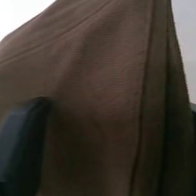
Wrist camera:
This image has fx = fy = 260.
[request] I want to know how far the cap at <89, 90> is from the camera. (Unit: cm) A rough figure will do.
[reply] 9
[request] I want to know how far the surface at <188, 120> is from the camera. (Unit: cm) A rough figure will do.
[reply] 8
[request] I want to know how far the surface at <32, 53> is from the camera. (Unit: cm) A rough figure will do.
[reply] 11
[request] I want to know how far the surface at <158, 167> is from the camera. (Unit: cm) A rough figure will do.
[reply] 7
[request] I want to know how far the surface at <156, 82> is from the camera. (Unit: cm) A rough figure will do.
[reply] 7
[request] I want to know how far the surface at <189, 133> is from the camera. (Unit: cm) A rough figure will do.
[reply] 8
